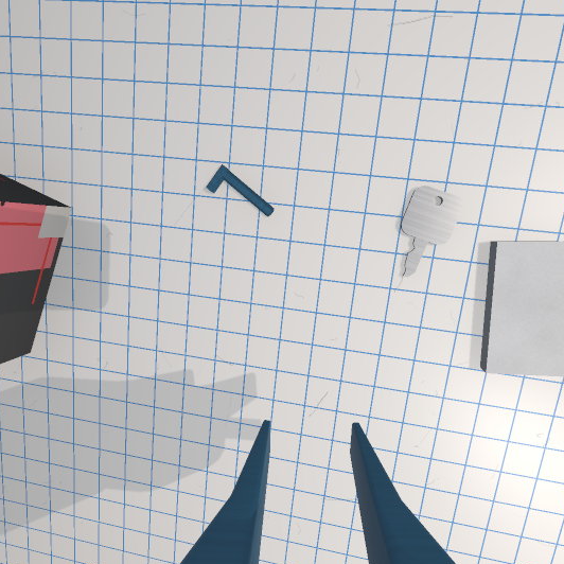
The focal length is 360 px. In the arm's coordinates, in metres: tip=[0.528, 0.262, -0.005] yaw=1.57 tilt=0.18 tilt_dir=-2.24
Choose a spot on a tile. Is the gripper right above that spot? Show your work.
Tile: pixel (538, 309)
Going straight down, the gripper lands at: (324, 365)
Offset right in the picture ≈ 0.092 m
Offset up in the picture ≈ 0.037 m
Picture right, in the arm's axes = (cos(yaw), sin(yaw)) = (cos(1.57), sin(1.57)) = (0.001, 1.000)
Picture up, in the arm's axes = (-sin(yaw), cos(yaw)) = (-1.000, 0.001)
Move = offset right * picture right + offset up * picture up = 0.092 * (0.001, 1.000) + 0.037 * (-1.000, 0.001) = (-0.037, 0.092) m
New position = tip + move = (0.528, 0.262) + (-0.037, 0.092) = (0.491, 0.354) m
Length of the move = sqrt((-0.037)^2 + 0.092^2) = 0.099 m
Lined up (within 0.02 m)? 0.099 >= 0.02, so no
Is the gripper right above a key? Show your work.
Key: pixel (428, 222)
Going straight down, the gripper lands at: (324, 365)
Offset right in the picture ≈ 0.044 m
Offset up in the picture ≈ 0.073 m
Picture right, in the arm's axes = (cos(yaw), sin(yaw)) = (cos(1.57), sin(1.57)) = (0.001, 1.000)
Picture up, in the arm's axes = (-sin(yaw), cos(yaw)) = (-1.000, 0.001)
Move = offset right * picture right + offset up * picture up = 0.044 * (0.001, 1.000) + 0.073 * (-1.000, 0.001) = (-0.073, 0.044) m
New position = tip + move = (0.528, 0.262) + (-0.073, 0.044) = (0.455, 0.306) m
Length of the move = sqrt((-0.073)^2 + 0.044^2) = 0.085 m
Lined up (within 0.02 m)? 0.085 >= 0.02, so no
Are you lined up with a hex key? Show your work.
Hex key: pixel (240, 188)
Going straight down, the gripper lands at: (324, 365)
Offset right in the picture ≈ -0.043 m
Offset up in the picture ≈ 0.087 m
Picture right, in the arm's axes = (cos(yaw), sin(yaw)) = (cos(1.57), sin(1.57)) = (0.001, 1.000)
Picture up, in the arm's axes = (-sin(yaw), cos(yaw)) = (-1.000, 0.001)
Move = offset right * picture right + offset up * picture up = -0.043 * (0.001, 1.000) + 0.087 * (-1.000, 0.001) = (-0.087, -0.043) m
New position = tip + move = (0.528, 0.262) + (-0.087, -0.043) = (0.441, 0.219) m
Length of the move = sqrt((-0.087)^2 + (-0.043)^2) = 0.097 m
Lined up (within 0.02 m)? 0.097 >= 0.02, so no
